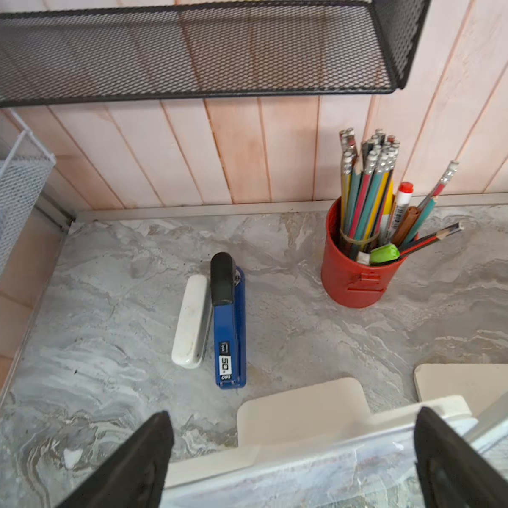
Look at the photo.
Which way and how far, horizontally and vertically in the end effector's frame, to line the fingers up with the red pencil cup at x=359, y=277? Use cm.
Right by 6.9 centimeters, then down by 6.0 centimeters.
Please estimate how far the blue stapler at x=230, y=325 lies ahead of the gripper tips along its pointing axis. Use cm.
19.6 centimeters.
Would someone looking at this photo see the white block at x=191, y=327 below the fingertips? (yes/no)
No.
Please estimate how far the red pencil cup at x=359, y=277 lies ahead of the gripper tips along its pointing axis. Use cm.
19.2 centimeters.
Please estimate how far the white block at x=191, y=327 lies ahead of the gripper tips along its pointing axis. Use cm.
20.1 centimeters.
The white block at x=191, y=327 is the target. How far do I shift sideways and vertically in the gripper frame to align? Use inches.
Left by 4.6 inches, then down by 5.0 inches.
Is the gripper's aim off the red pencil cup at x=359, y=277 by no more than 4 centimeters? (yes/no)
No.
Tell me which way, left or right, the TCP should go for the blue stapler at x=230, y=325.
Left.
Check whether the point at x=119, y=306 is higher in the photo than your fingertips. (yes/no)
Yes.
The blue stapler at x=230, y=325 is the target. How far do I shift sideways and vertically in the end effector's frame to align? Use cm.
Left by 7.1 centimeters, then down by 12.1 centimeters.
